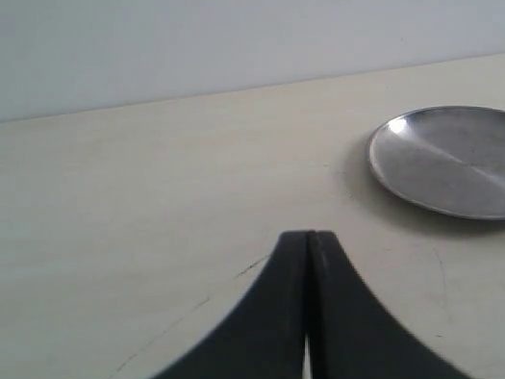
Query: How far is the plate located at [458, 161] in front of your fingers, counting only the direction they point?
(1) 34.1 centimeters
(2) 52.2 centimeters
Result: (1)
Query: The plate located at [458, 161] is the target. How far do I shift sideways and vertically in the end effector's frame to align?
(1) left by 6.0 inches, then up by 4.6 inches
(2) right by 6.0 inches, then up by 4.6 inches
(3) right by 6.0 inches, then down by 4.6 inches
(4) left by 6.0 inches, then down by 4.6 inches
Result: (3)
